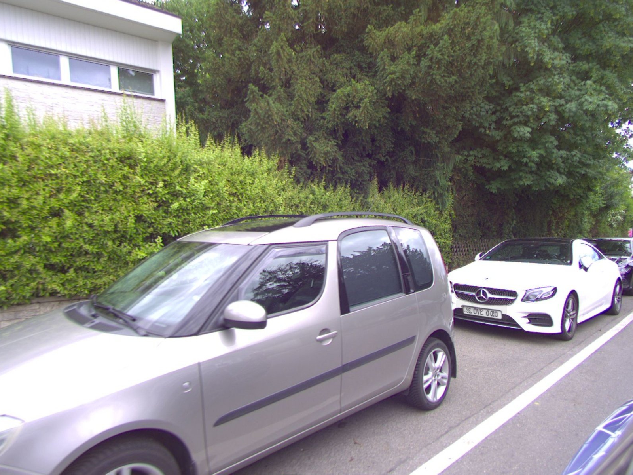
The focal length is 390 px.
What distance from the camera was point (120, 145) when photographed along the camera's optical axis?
490 centimetres

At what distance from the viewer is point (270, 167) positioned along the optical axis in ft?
26.4

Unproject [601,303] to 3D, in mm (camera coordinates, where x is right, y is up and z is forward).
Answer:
(4753, -1065, 6872)

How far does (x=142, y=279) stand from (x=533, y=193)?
1508cm

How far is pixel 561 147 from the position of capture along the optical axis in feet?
39.5

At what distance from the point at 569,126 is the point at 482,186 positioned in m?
2.68

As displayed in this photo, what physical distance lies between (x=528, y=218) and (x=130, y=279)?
615 inches

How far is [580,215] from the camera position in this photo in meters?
19.5

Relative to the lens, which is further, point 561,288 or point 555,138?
point 555,138

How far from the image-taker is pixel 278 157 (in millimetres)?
6827

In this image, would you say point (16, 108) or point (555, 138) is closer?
point (16, 108)

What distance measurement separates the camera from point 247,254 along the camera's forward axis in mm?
2280

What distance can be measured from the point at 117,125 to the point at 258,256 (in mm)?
3855

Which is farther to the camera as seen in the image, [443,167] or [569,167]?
[569,167]

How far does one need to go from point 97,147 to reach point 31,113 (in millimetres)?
1054

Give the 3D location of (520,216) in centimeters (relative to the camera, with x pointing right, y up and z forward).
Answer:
(749, 74, 1493)

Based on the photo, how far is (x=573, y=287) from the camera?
6.17 m

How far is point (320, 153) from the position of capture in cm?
698

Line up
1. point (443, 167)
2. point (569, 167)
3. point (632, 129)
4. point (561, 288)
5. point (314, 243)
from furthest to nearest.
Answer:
point (632, 129)
point (569, 167)
point (443, 167)
point (561, 288)
point (314, 243)

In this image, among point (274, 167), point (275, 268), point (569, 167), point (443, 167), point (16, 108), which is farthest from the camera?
point (569, 167)

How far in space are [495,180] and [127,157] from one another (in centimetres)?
990

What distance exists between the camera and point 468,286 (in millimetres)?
6339

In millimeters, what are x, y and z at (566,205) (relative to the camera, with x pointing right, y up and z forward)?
(10594, 1324, 17379)
